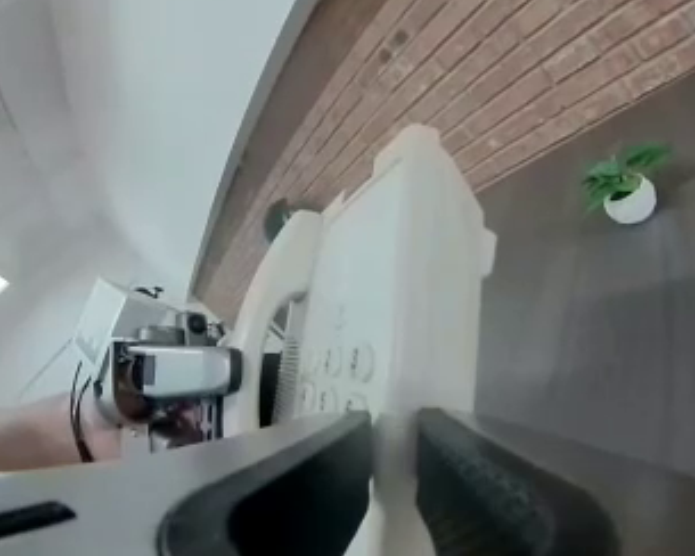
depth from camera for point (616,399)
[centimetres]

22.3 cm

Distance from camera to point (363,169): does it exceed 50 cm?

yes

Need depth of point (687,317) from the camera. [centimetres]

20.6 cm

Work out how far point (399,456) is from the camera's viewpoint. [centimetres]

11.1 cm

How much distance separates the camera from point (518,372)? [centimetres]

33.6 cm

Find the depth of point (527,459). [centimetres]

6.7 cm

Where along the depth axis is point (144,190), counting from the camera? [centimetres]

233.6 cm

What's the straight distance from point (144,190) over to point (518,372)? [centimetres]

270.9 cm

